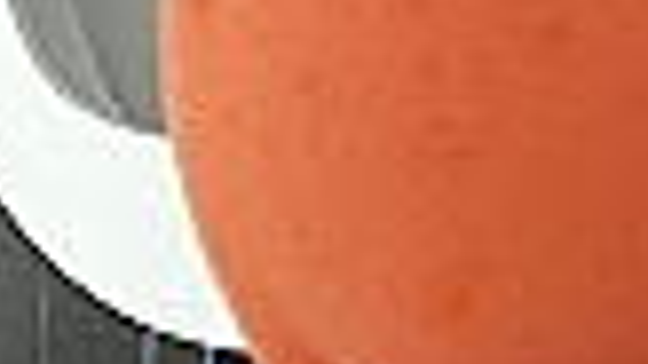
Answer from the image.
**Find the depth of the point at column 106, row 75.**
0.439m

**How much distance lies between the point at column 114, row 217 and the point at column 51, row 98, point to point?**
0.083m

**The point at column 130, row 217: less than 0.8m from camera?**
yep

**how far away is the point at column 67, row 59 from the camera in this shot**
0.407m

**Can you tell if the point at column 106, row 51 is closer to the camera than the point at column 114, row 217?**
nope

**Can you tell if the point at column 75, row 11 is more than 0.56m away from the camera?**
nope

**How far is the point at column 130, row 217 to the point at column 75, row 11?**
0.169m

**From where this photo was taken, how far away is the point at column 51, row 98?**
0.373m

